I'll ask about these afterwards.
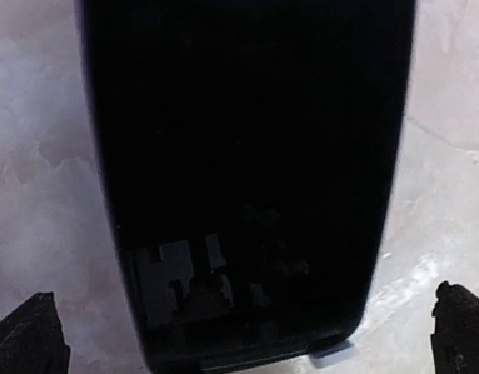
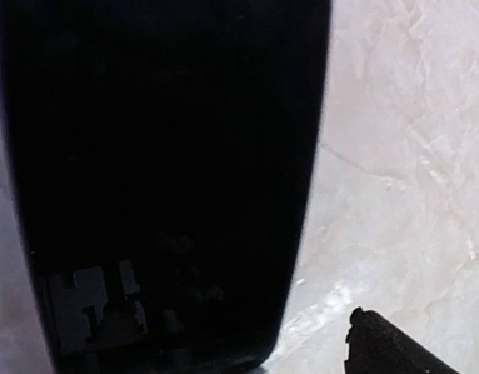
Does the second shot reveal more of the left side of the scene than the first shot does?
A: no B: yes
A
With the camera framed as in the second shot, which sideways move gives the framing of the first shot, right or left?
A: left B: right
A
